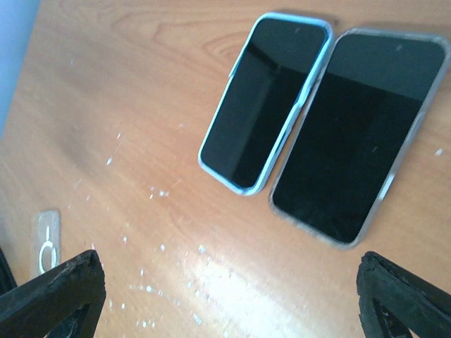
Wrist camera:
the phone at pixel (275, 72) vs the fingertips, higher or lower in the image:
higher
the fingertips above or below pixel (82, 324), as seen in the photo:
above
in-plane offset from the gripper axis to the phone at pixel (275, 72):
38 mm right, 37 mm up
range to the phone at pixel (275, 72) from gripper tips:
181 mm
